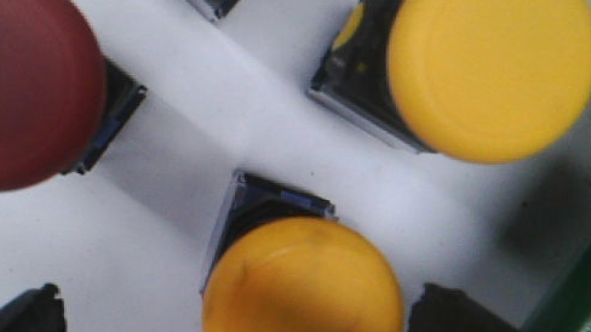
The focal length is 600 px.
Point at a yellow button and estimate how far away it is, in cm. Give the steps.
Location: (304, 302)
Opposite edges: (204, 317), (402, 317)
Apparent size = 402 - 204 = 198 px
Physical size: about 3.8 cm
Depth = focal length * physical size / apparent size = 600 * 3.8 / 198 = 11.5 cm
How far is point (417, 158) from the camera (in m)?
0.188
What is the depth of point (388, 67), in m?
0.111
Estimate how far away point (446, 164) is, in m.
0.189
